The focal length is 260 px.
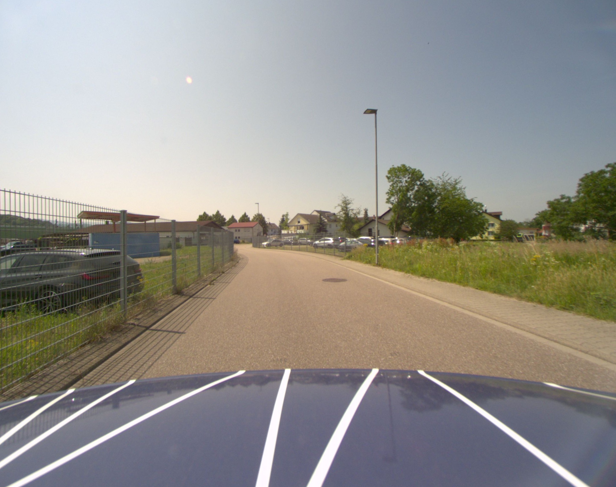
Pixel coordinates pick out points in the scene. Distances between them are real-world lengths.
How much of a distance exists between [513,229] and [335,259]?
83744mm

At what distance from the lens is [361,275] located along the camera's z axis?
11.1m

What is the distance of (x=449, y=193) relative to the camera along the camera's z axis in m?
49.9

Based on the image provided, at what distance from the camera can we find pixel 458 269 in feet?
27.8

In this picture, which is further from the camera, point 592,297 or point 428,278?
point 428,278

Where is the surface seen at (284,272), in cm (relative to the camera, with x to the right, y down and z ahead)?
(-117, 140, 1243)

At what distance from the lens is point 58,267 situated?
3.14m

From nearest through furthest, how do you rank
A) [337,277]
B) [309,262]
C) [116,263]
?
[116,263]
[337,277]
[309,262]

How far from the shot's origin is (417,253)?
1141 cm

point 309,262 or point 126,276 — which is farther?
point 309,262

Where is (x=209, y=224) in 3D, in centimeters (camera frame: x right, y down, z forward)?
(-2791, -516, 7052)

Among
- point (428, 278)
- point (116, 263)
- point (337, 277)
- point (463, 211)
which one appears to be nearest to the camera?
point (116, 263)

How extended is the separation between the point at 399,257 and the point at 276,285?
6.54 m

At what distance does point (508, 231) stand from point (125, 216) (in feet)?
310

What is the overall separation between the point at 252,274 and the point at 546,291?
9821 millimetres

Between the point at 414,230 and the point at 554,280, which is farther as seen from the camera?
the point at 414,230

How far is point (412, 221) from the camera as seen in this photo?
53.7 meters

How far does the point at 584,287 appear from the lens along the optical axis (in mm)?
5342

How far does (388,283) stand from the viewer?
899cm

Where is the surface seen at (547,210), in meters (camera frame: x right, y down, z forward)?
(39.56, -5.50, 46.35)

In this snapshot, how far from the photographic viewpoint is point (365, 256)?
1620 centimetres

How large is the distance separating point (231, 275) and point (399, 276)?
285 inches

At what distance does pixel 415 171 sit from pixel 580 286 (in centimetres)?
5156
